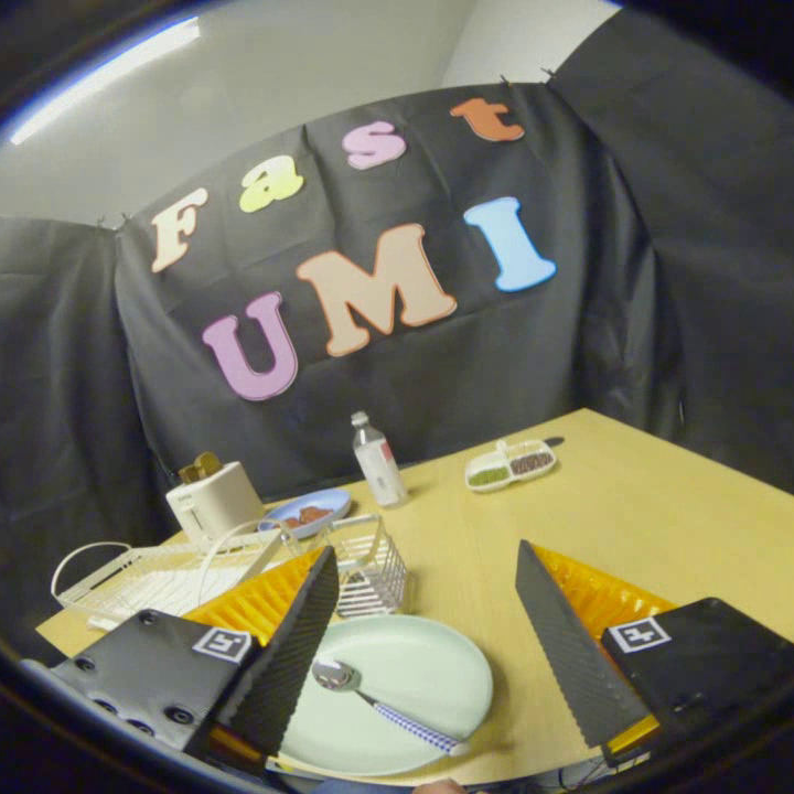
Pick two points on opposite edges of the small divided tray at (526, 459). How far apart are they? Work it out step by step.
Physical span ≈ 15.5 cm
Edges: (464, 476), (550, 448)
Span in pixels = √((550 - 464)² + (476 - 448)²) = 90 px
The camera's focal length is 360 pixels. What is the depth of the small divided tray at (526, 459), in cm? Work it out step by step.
Distance from the camera = focal length × physical span / span in pixels = 360 × 15.5 / 90 = 62.0 cm
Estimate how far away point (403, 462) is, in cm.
98.8
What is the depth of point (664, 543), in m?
0.273
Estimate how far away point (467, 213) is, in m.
0.825
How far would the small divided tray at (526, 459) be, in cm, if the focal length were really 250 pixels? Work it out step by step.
Distance from the camera = focal length × physical span / span in pixels = 250 × 15.5 / 90 = 43.1 cm
